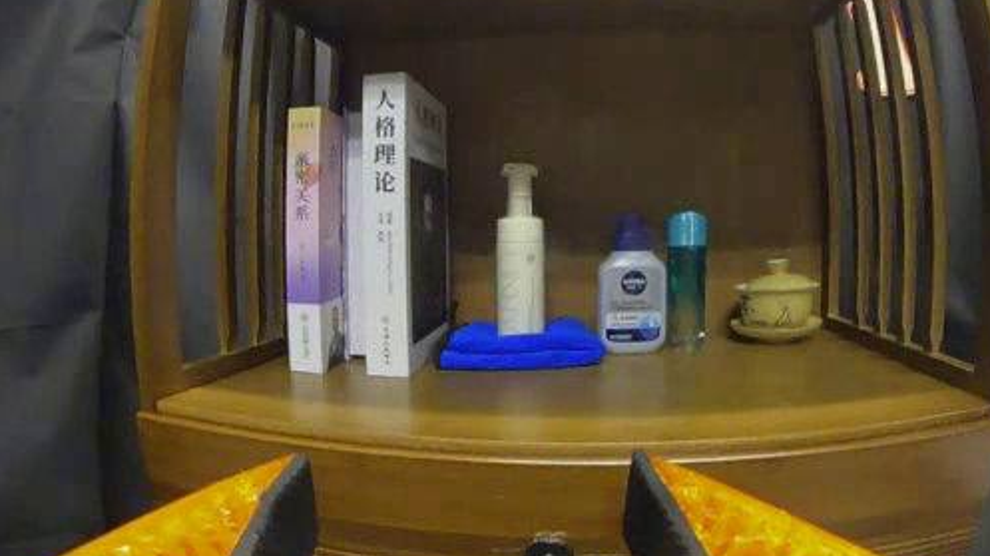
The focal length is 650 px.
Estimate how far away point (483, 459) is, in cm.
32.8
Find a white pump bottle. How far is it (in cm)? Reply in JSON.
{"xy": [520, 228], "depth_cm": 57.6}
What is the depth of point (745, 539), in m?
0.102
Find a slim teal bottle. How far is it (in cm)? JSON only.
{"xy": [688, 228], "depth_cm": 56.1}
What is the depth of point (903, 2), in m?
0.410
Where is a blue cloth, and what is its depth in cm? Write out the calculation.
Pixel: (564, 347)
Edge pixels: (444, 348), (599, 341)
Size in the image = √((599 − 444)² + (348 − 341)²) = 155 px
Physical size ≈ 12.6 cm
Distance from the camera = focal length × physical size / size in the image = 650 × 12.6 / 155 = 52.8 cm
